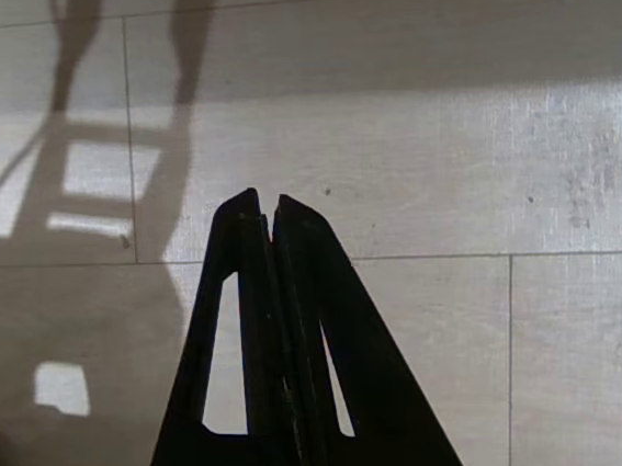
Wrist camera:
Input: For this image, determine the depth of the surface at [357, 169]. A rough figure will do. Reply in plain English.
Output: From where the picture was taken, the surface at [357, 169] is about 555 millimeters away.
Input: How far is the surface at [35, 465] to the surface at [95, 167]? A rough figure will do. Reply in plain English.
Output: The actual distance between the surface at [35, 465] and the surface at [95, 167] is close to 266 millimeters.
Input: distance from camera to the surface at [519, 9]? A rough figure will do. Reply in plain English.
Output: The camera is separated from the surface at [519, 9] by 540 millimeters.
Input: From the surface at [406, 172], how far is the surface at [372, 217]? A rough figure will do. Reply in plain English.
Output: The estimated distance from the surface at [372, 217] to the surface at [406, 172] is 42 millimeters.
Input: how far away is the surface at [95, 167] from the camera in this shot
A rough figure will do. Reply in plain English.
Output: The z-distance from the camera to the surface at [95, 167] is 563 millimeters.
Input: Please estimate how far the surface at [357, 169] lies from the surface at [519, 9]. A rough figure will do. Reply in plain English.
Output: A string stretched from the surface at [357, 169] to the surface at [519, 9] would measure 163 millimeters.
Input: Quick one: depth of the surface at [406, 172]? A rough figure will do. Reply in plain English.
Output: The distance between the lens and the surface at [406, 172] is 554 millimeters.
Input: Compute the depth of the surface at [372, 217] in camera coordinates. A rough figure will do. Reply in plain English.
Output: The z-distance from the camera to the surface at [372, 217] is 558 millimeters.
